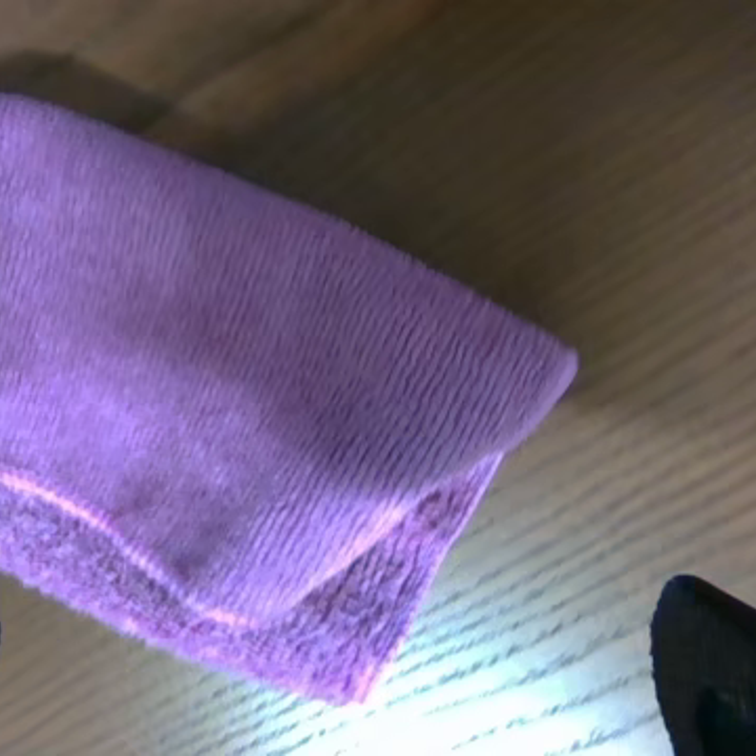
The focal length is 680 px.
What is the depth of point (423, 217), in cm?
16.3
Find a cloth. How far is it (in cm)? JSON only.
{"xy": [5, 318], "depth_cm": 15.7}
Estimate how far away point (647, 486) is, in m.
0.16
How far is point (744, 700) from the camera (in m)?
0.08
